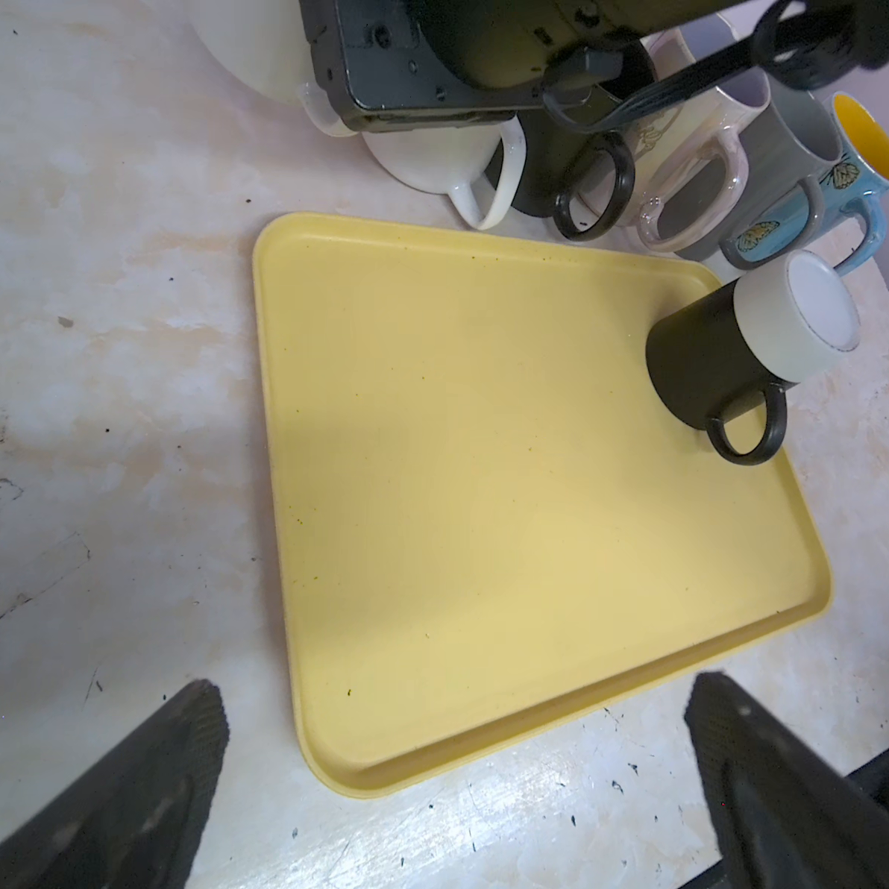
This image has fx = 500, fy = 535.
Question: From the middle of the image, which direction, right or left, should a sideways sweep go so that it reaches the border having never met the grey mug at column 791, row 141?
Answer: left

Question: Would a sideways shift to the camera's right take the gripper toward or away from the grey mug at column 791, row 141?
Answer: toward

